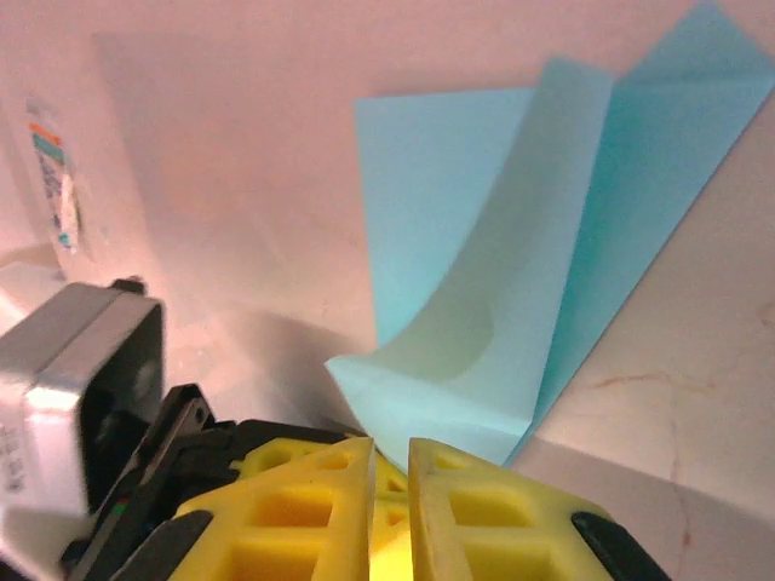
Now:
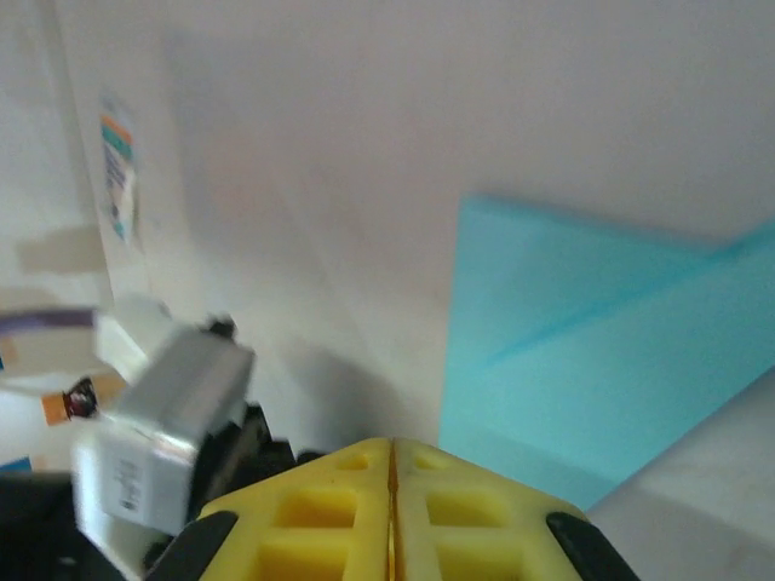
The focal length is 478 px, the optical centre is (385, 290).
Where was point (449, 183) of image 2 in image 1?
[346, 112]
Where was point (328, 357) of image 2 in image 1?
[270, 331]
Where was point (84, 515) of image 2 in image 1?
out of view
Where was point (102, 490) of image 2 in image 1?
out of view
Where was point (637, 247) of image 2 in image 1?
[533, 137]
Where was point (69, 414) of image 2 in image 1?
hidden
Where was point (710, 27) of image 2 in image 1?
out of view
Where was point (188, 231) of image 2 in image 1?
[127, 228]
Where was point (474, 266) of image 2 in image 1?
[383, 199]
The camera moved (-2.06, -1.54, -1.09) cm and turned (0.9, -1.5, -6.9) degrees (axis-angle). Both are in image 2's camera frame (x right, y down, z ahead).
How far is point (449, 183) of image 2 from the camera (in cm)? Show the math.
In image 1: (346, 112)
Lens distortion: small
Corrected for the turn = (346, 112) rotated by (-0.9, 1.5, 6.9) degrees = (380, 118)
Shift in x = 380 - 449 = -69 px
Pixels from centre = 380 - 385 = -5 px
Depth = (focal length * move right - pixels from centre * move ahead) / shift = (478 * (-2.06) - (-5) * (-1.09)) / (-69) = (-984.68 - 5.45) / (-69) = -990.13 / (-69) = 14.3 cm
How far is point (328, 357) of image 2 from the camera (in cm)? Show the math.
In image 1: (270, 331)
Lens distortion: small
Corrected for the turn = (270, 331) rotated by (-0.9, 1.5, 6.9) degrees = (278, 325)
Shift in x = 278 - 328 = -50 px
Pixels from centre = 278 - 385 = -107 px
Depth = (focal length * move right - pixels from centre * move ahead) / shift = (478 * (-2.06) - (-107) * (-1.09)) / (-50) = (-984.68 - 116.63) / (-50) = -1101.31 / (-50) = 22.0 cm
